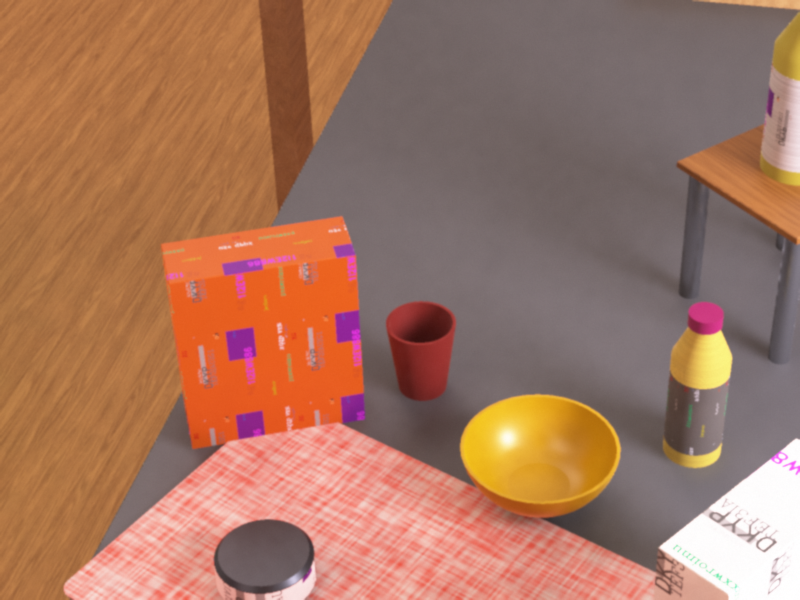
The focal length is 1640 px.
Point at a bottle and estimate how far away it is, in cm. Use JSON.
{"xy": [697, 389], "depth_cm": 143.6}
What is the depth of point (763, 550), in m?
1.128
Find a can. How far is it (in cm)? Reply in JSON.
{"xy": [265, 562], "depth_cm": 136.5}
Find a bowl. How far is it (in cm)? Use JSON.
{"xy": [540, 454], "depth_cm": 150.1}
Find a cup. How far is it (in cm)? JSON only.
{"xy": [421, 348], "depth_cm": 152.5}
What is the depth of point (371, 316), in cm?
168.4
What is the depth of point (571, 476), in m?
1.479
